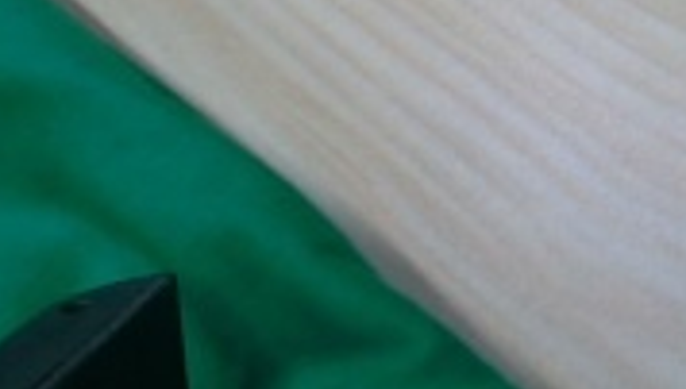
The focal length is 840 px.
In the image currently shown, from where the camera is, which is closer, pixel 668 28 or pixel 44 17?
pixel 668 28

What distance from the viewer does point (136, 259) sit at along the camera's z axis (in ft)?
0.38

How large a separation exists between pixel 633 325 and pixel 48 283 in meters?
0.08

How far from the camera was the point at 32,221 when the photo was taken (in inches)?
5.09

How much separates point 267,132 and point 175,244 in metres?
0.04

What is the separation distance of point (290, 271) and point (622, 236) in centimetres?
4.6

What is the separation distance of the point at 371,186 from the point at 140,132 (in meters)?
0.04

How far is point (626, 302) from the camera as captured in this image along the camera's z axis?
10.8cm

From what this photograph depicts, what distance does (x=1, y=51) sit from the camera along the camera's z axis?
0.504 ft

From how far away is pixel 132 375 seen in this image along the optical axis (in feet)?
0.27

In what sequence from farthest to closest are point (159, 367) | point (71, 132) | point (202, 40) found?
point (202, 40) → point (71, 132) → point (159, 367)

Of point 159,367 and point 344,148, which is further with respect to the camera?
point 344,148

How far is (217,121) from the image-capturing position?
150 millimetres

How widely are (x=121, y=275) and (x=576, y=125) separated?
0.07 meters

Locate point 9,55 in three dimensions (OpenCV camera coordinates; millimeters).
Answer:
(-54, -23, 153)

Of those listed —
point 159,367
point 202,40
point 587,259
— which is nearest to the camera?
point 159,367

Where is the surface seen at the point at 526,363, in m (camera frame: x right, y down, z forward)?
(0.024, 0.022, 0.107)

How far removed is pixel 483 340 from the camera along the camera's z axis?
4.38 inches

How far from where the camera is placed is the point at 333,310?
3.88 inches

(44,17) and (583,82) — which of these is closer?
(583,82)

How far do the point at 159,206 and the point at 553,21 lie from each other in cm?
7.1

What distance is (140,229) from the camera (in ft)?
0.38

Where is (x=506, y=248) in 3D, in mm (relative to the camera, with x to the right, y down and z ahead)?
(24, 8, 118)
